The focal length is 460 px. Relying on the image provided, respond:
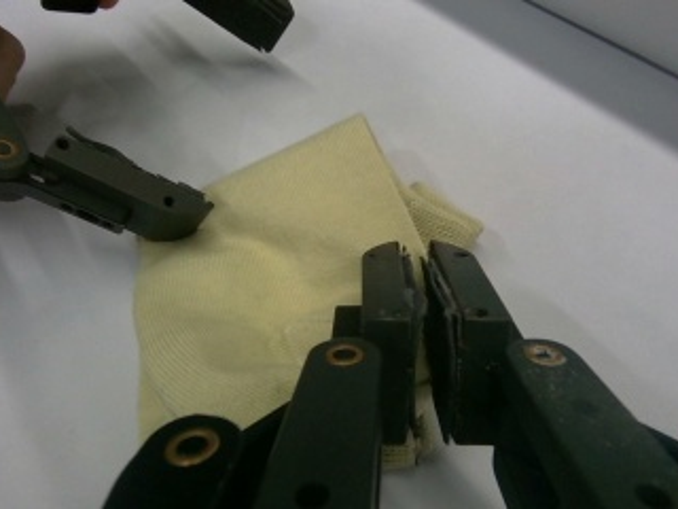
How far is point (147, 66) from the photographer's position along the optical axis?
0.210m

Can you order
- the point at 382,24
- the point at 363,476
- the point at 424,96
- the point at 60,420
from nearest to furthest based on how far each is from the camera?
the point at 363,476
the point at 60,420
the point at 424,96
the point at 382,24

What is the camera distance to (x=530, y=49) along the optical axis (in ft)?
0.567

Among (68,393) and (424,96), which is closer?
(68,393)

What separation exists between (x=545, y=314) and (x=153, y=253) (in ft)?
0.351

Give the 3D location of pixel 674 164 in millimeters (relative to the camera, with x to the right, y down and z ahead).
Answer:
(105, -28, 136)

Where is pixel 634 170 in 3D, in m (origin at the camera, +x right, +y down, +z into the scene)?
(0.093, -0.026, 0.138)

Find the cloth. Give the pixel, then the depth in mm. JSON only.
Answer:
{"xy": [276, 264], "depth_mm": 112}

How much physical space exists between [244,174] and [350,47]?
9.6 cm

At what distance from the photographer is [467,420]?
72mm

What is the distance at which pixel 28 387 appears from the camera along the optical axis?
0.462 feet

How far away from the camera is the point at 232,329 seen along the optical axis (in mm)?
104

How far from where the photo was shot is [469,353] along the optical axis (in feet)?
0.230

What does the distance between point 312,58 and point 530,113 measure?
3.63 inches

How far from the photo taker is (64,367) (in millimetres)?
142

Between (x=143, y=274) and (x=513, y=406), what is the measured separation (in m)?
0.095

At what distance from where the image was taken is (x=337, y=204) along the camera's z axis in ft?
0.359

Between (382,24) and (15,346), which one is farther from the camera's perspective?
(382,24)
